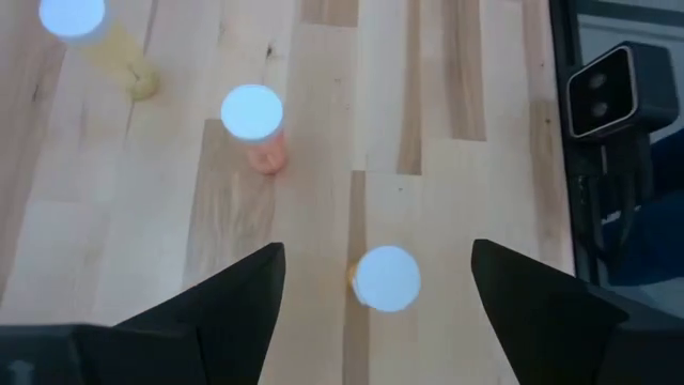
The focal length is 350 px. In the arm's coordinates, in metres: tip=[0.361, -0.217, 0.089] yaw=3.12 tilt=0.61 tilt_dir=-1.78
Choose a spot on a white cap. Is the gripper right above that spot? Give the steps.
White cap: at (386, 283)
Going straight down, the gripper lands at: (360, 262)
Offset right in the picture ≈ 0.010 m
Offset up in the picture ≈ -0.008 m
Picture right, in the arm's axes = (cos(yaw), sin(yaw)) = (cos(3.12), sin(3.12)) = (-1.000, 0.022)
Picture up, in the arm's axes = (-sin(yaw), cos(yaw)) = (-0.022, -1.000)
Move = offset right × picture right + offset up × picture up = 0.010 × (-1.000, 0.022) + (-0.008) × (-0.022, -1.000) = (-0.010, 0.008) m
New position = tip + move = (0.361, -0.217) + (-0.010, 0.008) = (0.351, -0.209) m
Distance to move = √((-0.010)² + 0.008²) = 0.013 m
Lined up (within 0.02 m)? 0.013 < 0.02, so yes
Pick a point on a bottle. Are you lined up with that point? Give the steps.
Bottle: at (252, 105)
Going straight down, the gripper lands at: (360, 262)
Offset right in the picture ≈ -0.046 m
Offset up in the picture ≈ 0.067 m
Picture right, in the arm's axes = (cos(yaw), sin(yaw)) = (cos(3.12), sin(3.12)) = (-1.000, 0.022)
Picture up, in the arm's axes = (-sin(yaw), cos(yaw)) = (-0.022, -1.000)
Move = offset right × picture right + offset up × picture up = -0.046 × (-1.000, 0.022) + 0.067 × (-0.022, -1.000) = (0.045, -0.068) m
New position = tip + move = (0.361, -0.217) + (0.045, -0.068) = (0.406, -0.285) m
Distance to move = √(0.045² + (-0.068)²) = 0.082 m
Lined up (within 0.02 m)? 0.082 ≥ 0.02, so no
